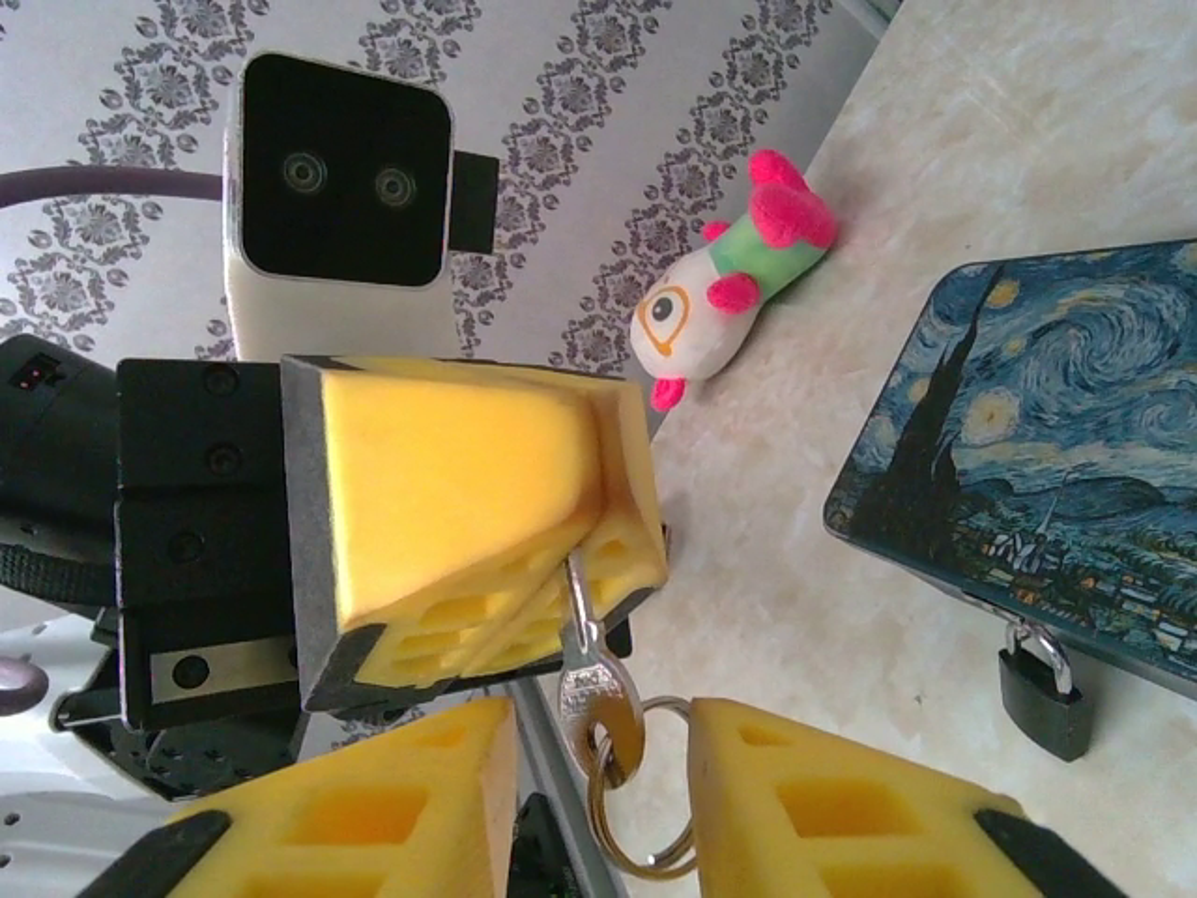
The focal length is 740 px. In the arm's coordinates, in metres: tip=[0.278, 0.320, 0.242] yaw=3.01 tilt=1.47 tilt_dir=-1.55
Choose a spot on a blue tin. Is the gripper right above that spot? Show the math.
Blue tin: pixel (1048, 451)
Going straight down, the gripper lands at: (603, 735)
Offset right in the picture ≈ 0.038 m
Offset up in the picture ≈ 0.137 m
Picture right, in the arm's axes = (cos(yaw), sin(yaw)) = (cos(3.01), sin(3.01)) = (-0.991, 0.131)
Picture up, in the arm's axes = (-sin(yaw), cos(yaw)) = (-0.131, -0.991)
Move = offset right · picture right + offset up · picture up = 0.038 · (-0.991, 0.131) + 0.137 · (-0.131, -0.991) = (-0.056, -0.131) m
Goal = tip + move = (0.278, 0.320) + (-0.056, -0.131) = (0.222, 0.189) m
Length of the move = √((-0.056)² + (-0.131)²) = 0.142 m
Lined up (within 0.02 m)? 0.142 ≥ 0.02, so no
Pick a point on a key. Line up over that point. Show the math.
Key: pixel (595, 691)
Going straight down, the gripper lands at: (603, 735)
Offset right in the picture ≈ -0.001 m
Offset up in the picture ≈ 0.008 m
Picture right, in the arm's axes = (cos(yaw), sin(yaw)) = (cos(3.01), sin(3.01)) = (-0.991, 0.131)
Picture up, in the arm's axes = (-sin(yaw), cos(yaw)) = (-0.131, -0.991)
Move = offset right · picture right + offset up · picture up = -0.001 · (-0.991, 0.131) + 0.008 · (-0.131, -0.991) = (0.000, -0.008) m
Goal = tip + move = (0.278, 0.320) + (0.000, -0.008) = (0.278, 0.312) m
Length of the move = √(0.000² + (-0.008)²) = 0.008 m
Lined up to begin with (within 0.02 m)? 0.008 < 0.02, so yes
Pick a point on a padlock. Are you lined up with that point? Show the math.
Padlock: pixel (1042, 691)
Going straight down, the gripper lands at: (603, 735)
Offset right in the picture ≈ -0.018 m (measured in the arm's xy plane; from this camera angle, the point appears right of the landing spot)
Offset up in the picture ≈ 0.098 m
Picture right, in the arm's axes = (cos(yaw), sin(yaw)) = (cos(3.01), sin(3.01)) = (-0.991, 0.131)
Picture up, in the arm's axes = (-sin(yaw), cos(yaw)) = (-0.131, -0.991)
Move = offset right · picture right + offset up · picture up = -0.018 · (-0.991, 0.131) + 0.098 · (-0.131, -0.991) = (0.005, -0.099) m
Goal = tip + move = (0.278, 0.320) + (0.005, -0.099) = (0.283, 0.221) m
Length of the move = √(0.005² + (-0.099)²) = 0.099 m
Lined up (within 0.02 m)? 0.099 ≥ 0.02, so no
